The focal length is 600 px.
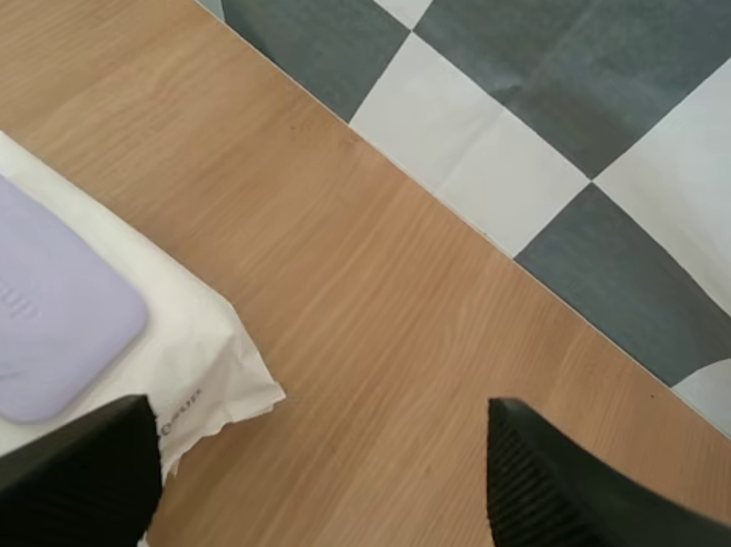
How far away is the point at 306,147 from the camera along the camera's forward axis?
0.409m

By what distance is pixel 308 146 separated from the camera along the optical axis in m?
0.410

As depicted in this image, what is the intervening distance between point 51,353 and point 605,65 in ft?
1.052

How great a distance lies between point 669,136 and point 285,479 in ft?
0.953

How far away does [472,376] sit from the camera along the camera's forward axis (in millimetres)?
380

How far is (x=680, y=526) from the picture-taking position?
0.220 ft

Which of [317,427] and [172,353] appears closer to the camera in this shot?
[172,353]

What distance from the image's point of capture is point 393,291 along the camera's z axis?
385mm

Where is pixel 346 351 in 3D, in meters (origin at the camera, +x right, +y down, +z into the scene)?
(-0.011, 0.046, 0.355)

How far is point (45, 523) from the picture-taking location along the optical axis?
0.272ft

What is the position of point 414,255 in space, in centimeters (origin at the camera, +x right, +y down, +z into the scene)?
(3.4, -1.2, 40.4)

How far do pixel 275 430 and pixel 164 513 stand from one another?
65mm

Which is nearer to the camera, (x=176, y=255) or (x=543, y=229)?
(x=176, y=255)

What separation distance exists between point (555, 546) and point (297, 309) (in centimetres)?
28.3

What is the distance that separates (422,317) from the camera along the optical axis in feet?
1.262

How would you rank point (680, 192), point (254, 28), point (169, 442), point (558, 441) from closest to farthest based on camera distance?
point (558, 441)
point (169, 442)
point (680, 192)
point (254, 28)

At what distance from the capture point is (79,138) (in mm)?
350

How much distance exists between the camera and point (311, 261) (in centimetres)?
37.2

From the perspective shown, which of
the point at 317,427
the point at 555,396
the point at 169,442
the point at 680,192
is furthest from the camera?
the point at 555,396

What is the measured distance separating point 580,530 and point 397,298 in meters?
0.312

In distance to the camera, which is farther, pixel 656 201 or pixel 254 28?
pixel 254 28

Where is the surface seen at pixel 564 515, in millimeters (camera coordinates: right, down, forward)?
(26, 31, 76)

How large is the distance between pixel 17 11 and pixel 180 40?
0.095 m
